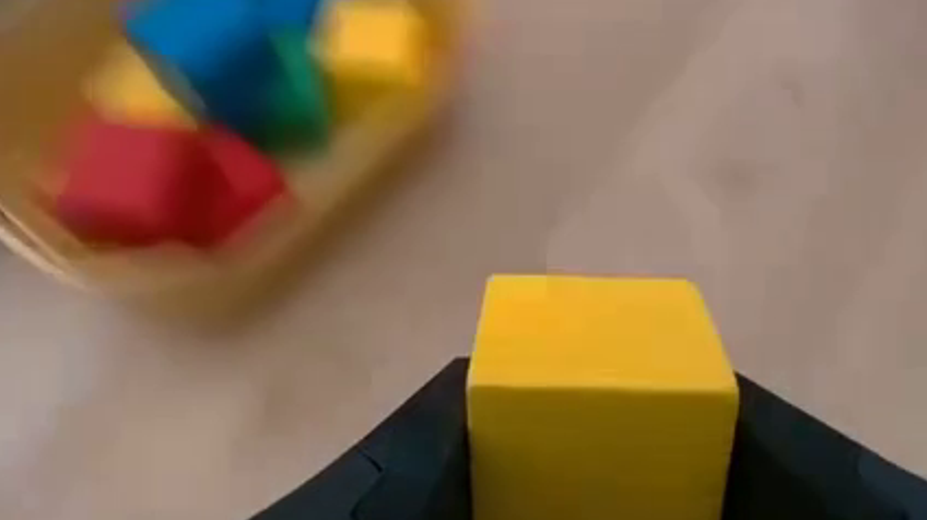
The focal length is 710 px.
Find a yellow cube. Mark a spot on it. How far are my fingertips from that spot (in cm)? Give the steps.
Where the fingertips would meet: at (583, 403), depth ≈ 11.0 cm
Yellow cube: at (602, 416), depth ≈ 8.0 cm
Forward = object depth − fingertip depth = 8.0 − 11.0 = -3.0 cm
Right of the fingertips ≈ -0.1 cm
Down from the fingertips ≈ -0.4 cm
Straight-line distance = √(forward² + right² + down²) = √((-3.0)² + (-0.1)² + (-0.4)²) = 3.0 cm
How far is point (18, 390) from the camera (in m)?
0.211
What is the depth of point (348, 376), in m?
0.217
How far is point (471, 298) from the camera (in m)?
0.230
